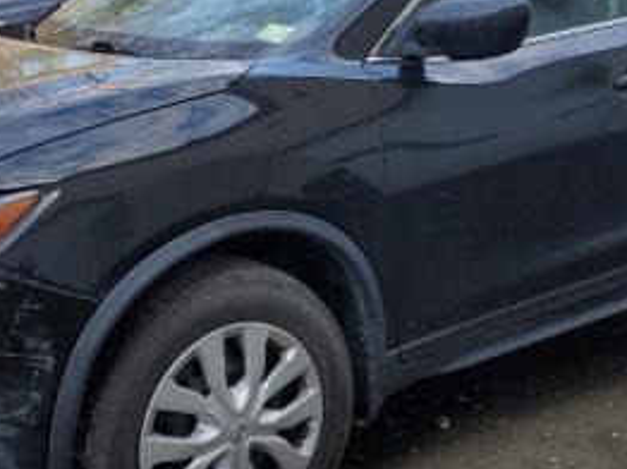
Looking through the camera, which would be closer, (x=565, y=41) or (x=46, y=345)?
(x=46, y=345)

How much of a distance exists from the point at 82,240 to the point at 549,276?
5.08 feet

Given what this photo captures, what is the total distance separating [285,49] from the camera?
10.3 ft

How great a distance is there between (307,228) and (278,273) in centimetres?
14

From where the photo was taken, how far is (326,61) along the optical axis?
310cm

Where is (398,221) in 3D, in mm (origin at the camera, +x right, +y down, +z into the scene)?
(228, -36, 3168)

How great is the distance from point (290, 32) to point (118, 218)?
85cm

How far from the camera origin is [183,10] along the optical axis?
11.7ft

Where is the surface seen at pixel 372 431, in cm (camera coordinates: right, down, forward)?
(19, 64, 386)

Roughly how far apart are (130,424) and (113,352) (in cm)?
17

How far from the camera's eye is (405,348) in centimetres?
328

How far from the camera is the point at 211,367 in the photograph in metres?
2.85

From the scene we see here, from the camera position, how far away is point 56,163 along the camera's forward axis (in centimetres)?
263

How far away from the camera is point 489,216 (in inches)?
132

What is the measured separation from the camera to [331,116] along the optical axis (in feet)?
9.97

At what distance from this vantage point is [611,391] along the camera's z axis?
13.6ft

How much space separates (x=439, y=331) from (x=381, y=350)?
0.70 feet

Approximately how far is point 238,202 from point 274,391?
49cm

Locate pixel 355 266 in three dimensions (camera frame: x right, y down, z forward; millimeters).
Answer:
(110, 84, 3096)

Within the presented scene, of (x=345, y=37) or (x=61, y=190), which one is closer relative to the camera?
(x=61, y=190)

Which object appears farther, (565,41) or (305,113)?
(565,41)
